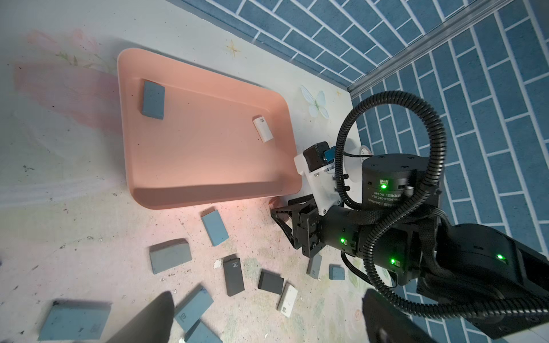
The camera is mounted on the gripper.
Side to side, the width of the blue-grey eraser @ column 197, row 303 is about 3 cm.
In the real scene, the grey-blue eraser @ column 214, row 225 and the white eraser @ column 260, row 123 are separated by 20 cm, point to point.
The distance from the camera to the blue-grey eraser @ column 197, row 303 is 25 cm.
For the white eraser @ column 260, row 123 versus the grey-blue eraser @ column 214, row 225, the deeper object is the white eraser.
